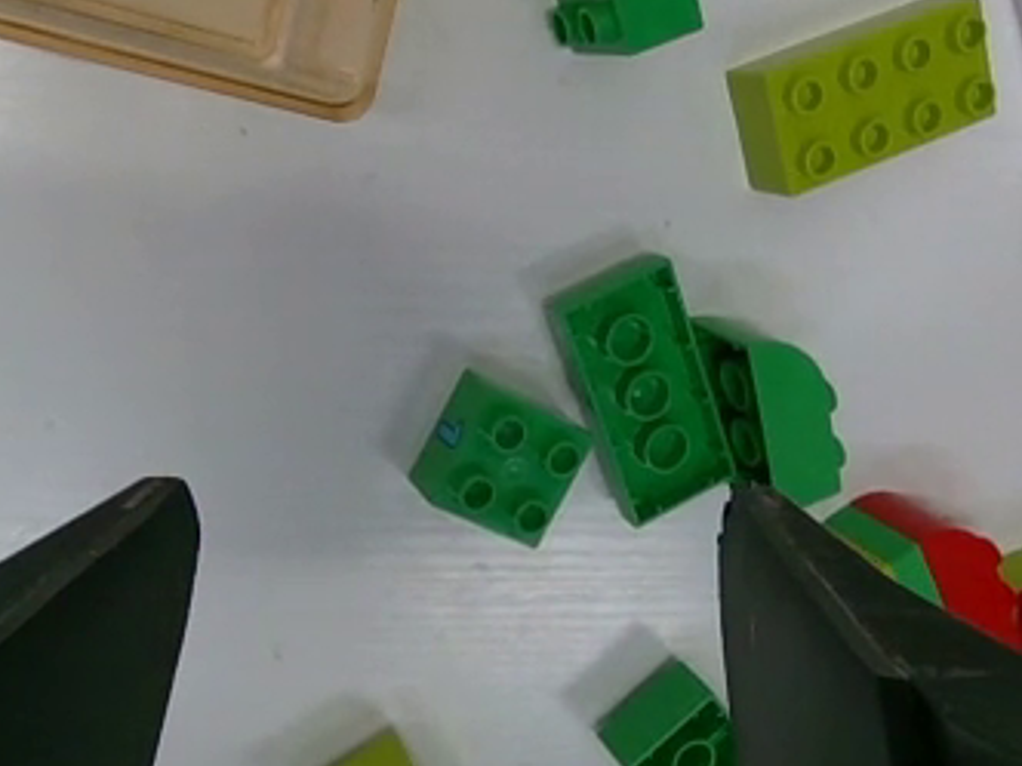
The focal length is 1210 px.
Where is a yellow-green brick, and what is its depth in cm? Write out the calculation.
Location: (900, 81)
Edges: (741, 140), (985, 53)
Size in the image = √((985 - 741)² + (140 - 53)²) = 259 px
Real size ≈ 6.6 cm
Distance = focal length · real size / size in the image = 1210 · 6.6 / 259 = 30.8 cm
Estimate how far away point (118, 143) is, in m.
0.26
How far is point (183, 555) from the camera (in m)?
0.15
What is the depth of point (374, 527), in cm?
30.1
